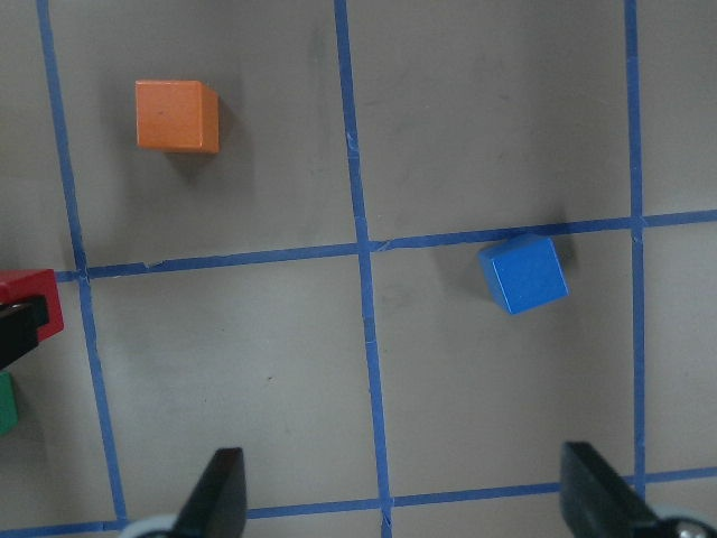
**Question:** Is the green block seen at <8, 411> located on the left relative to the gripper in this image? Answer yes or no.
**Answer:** Yes.

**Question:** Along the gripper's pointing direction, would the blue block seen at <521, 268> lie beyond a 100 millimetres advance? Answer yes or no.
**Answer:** Yes.

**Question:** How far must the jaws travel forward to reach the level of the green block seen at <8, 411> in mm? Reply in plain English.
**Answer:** Approximately 288 millimetres.

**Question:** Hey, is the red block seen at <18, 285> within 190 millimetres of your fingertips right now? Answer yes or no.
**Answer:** No.

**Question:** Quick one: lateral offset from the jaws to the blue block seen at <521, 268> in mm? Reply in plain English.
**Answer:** 112 millimetres right, approximately.

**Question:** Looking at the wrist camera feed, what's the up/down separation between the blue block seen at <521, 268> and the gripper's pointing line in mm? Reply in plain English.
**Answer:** Around 36 millimetres up, I think.

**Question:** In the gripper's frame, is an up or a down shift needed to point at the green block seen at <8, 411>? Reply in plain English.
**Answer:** It's down in the gripper's frame.

